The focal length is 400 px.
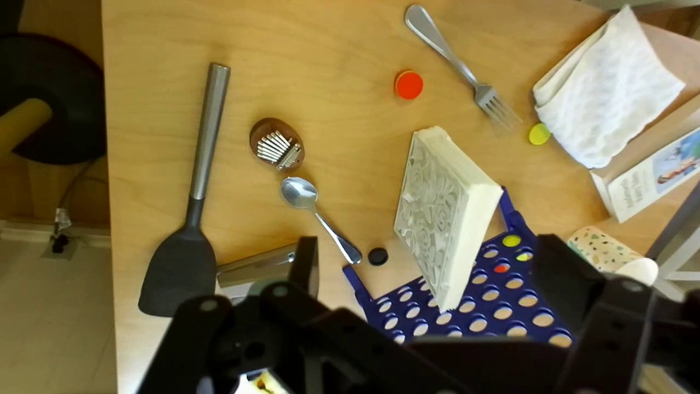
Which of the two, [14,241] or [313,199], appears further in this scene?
[14,241]

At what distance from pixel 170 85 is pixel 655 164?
67.1 centimetres

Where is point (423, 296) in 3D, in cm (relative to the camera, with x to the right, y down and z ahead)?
(10.1, 13.9, 57.0)

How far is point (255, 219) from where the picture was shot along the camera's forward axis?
54.9 centimetres

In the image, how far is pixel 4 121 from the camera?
0.935m

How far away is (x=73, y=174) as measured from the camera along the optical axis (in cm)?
123.4

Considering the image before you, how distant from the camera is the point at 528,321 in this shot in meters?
0.477

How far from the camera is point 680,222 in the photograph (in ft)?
3.878

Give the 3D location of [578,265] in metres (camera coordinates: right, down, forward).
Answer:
(0.073, 0.021, 0.129)

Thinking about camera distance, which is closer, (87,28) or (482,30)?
(482,30)

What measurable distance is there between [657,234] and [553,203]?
0.259 m

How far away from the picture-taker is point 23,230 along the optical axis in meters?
1.228

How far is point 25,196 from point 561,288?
5.071 feet

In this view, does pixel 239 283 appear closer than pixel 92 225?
Yes

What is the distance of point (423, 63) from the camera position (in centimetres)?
48.3

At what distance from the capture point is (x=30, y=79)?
3.435ft

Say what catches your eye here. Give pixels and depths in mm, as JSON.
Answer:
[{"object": "carved white holder", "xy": [430, 202], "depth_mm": 473}]

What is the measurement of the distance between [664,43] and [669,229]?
89.2 centimetres
